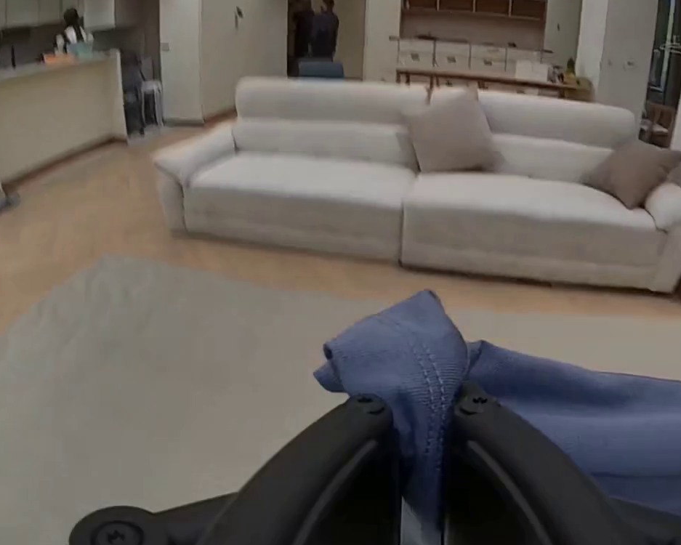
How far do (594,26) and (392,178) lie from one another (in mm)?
2562

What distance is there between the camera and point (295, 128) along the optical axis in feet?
7.29

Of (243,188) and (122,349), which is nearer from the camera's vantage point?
(122,349)

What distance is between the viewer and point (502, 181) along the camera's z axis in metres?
1.81

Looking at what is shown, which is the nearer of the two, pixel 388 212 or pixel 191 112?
pixel 388 212

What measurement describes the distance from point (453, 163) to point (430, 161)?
11.3cm

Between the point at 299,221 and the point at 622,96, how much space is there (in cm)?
280.0

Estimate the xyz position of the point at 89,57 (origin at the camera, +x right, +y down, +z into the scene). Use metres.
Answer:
(-2.467, -1.825, 3.105)

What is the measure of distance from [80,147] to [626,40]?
196.96 inches

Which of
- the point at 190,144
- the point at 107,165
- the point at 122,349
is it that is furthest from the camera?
the point at 107,165

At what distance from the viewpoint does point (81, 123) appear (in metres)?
3.38

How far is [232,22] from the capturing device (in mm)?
4351

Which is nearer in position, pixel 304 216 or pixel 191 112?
pixel 304 216

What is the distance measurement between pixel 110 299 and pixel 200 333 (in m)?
0.27

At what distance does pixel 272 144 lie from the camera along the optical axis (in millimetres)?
2287

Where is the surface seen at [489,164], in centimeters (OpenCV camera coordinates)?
(73.6, -53.0, 190.3)

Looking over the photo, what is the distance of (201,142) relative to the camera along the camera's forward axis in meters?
2.13

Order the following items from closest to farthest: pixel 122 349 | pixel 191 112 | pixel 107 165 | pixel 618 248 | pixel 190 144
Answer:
pixel 122 349 → pixel 618 248 → pixel 190 144 → pixel 107 165 → pixel 191 112

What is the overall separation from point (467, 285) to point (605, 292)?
645 millimetres

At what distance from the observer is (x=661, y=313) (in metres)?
1.43

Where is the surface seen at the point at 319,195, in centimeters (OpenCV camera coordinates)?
(-9.6, -33.3, 179.7)

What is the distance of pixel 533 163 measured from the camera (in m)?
1.86

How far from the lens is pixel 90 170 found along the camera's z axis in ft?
10.34
